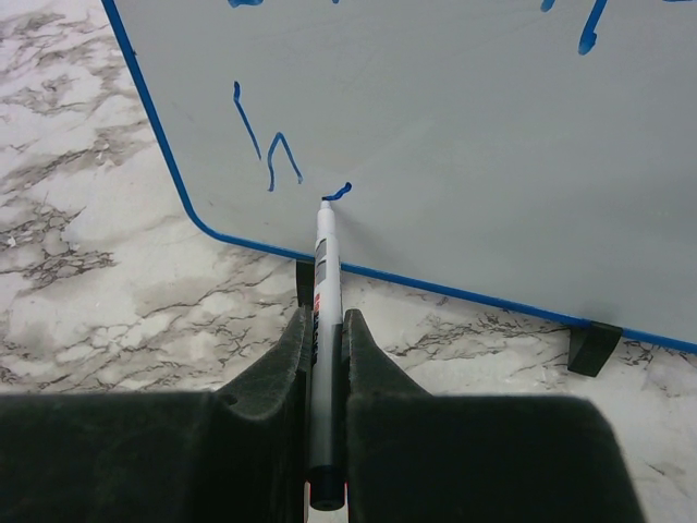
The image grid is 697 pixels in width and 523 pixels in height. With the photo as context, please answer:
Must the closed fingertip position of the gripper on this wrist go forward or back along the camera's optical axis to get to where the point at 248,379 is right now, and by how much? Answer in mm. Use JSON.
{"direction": "back", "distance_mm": 61}

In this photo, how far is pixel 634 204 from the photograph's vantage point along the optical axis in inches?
5.91

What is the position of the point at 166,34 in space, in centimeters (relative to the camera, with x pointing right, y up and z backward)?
(-7.4, 9.1, -16.7)

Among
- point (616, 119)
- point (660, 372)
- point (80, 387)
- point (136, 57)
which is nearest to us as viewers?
point (616, 119)

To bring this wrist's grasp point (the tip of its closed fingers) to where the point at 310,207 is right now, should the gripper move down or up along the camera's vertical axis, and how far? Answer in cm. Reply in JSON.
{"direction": "up", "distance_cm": 4.7}

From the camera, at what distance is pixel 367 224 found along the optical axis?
0.665 feet

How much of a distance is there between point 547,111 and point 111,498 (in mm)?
151

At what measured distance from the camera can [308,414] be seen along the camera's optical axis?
0.335ft

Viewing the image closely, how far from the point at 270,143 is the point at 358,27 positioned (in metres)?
0.066

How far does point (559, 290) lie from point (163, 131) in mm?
200

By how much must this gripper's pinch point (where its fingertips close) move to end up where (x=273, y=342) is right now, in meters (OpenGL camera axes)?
(-0.039, -0.025, -0.094)

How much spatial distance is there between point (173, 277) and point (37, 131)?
197mm

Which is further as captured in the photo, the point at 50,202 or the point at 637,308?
the point at 50,202

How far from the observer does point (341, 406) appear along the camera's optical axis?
0.337 feet

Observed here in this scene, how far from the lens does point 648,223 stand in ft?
0.504

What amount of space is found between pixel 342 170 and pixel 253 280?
0.106 metres

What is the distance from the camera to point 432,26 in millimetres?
133

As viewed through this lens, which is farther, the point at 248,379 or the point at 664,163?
the point at 664,163

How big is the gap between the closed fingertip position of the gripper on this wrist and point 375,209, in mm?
66

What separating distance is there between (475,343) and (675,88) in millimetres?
141

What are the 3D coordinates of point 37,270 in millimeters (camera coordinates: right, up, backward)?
(-216, -4, -290)

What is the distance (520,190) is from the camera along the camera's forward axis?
16.2 centimetres

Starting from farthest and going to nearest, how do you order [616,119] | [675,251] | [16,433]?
[675,251] > [616,119] > [16,433]

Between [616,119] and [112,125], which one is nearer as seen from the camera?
[616,119]

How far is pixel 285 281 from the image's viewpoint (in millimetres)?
255

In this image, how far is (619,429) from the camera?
199mm

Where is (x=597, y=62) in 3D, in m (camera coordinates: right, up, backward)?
(0.072, 0.059, -0.124)
